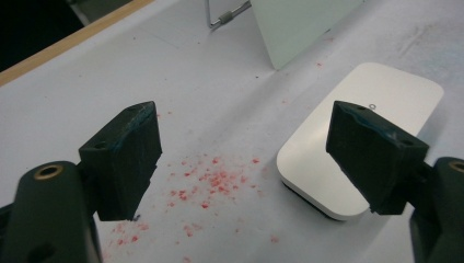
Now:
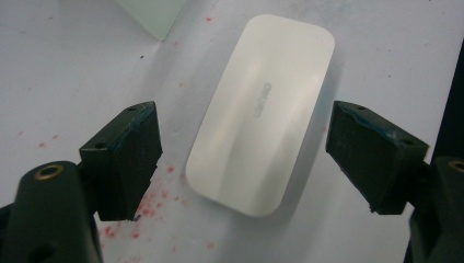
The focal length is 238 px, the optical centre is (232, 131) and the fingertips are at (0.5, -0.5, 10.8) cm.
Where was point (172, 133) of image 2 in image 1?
[265, 134]
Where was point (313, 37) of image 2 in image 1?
[421, 85]
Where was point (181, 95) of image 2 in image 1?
[282, 109]
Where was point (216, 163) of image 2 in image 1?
[313, 153]
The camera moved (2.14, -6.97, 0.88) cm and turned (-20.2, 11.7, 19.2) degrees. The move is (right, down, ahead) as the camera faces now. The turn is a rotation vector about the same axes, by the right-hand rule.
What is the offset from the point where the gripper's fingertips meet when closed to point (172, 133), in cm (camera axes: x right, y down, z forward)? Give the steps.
In image 1: (265, 134)
Lens distortion: small
Corrected for the turn = (265, 134) rotated by (20.2, -11.7, -19.2) degrees = (202, 45)
Shift in y = 45 − 133 = -88 px
Pixels from centre = 45 − 131 = -86 px
Depth = (focal length × move down − pixels from centre × move ahead) ÷ shift = (238 × (-6.97) − (-86) × 0.88) ÷ (-88) = (-1658.86 − (-75.68)) ÷ (-88) = -1583.18 ÷ (-88) = 18.0 cm
Right of the camera = (x − centre x) × depth ÷ focal length = (172 − 232) × 18.0 ÷ 238 = -4.5 cm
Down from the camera = (y − centre y) × depth ÷ focal length = (133 − 131) × 18.0 ÷ 238 = 0.2 cm
From the fingertips = (right, down, depth) − fingertips = (-4.5, 0.2, 18.0) − (0.5, -0.5, 10.8) = (-5.0, 0.7, 7.2) cm
Would closing now pinch that exact spot? no
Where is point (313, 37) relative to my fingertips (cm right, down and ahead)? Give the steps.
In image 1: (421, 85)
Lens distortion: small
Corrected for the turn = (421, 85) rotated by (20.2, -11.7, -19.2) degrees = (338, -57)
Shift in y = -57 − 37 = -94 px
Pixels from centre = -57 − 131 = -188 px
Depth = (focal length × move down − pixels from centre × move ahead) ÷ shift = (238 × (-6.97) − (-188) × 0.88) ÷ (-94) = (-1658.86 − (-165.44)) ÷ (-94) = -1493.42 ÷ (-94) = 15.9 cm
Right of the camera = (x − centre x) × depth ÷ focal length = (313 − 232) × 15.9 ÷ 238 = 5.4 cm
Down from the camera = (y − centre y) × depth ÷ focal length = (37 − 131) × 15.9 ÷ 238 = -6.3 cm
From the fingertips = (right, down, depth) − fingertips = (5.4, -6.3, 15.9) − (0.5, -0.5, 10.8) = (4.9, -5.8, 5.1) cm
Would closing now pinch that exact spot? no
